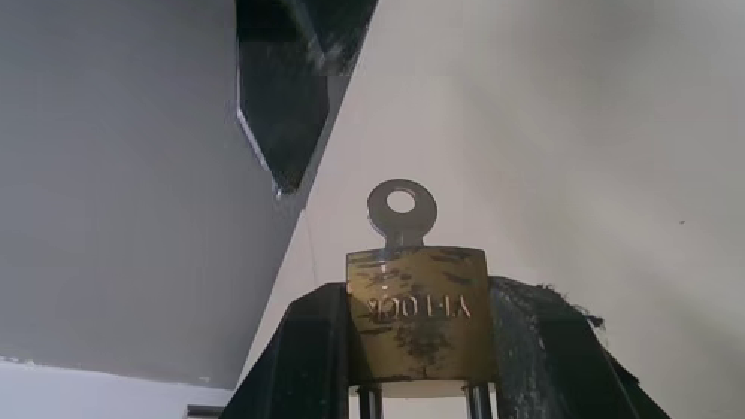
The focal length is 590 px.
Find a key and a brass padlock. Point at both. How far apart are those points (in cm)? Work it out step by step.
Key: pixel (402, 215), depth ≈ 11.2 cm
Brass padlock: pixel (417, 321), depth ≈ 9.0 cm
Difference in the image plane ≈ 1.7 cm
Depth difference = 11.2 - 9.0 = 2.2 cm
Straight-line distance = √(difference in the image plane² + depth difference²) = √(1.7² + 2.2²) = 2.8 cm
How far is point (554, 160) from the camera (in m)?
0.237
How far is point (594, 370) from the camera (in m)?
0.068
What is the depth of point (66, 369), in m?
0.869
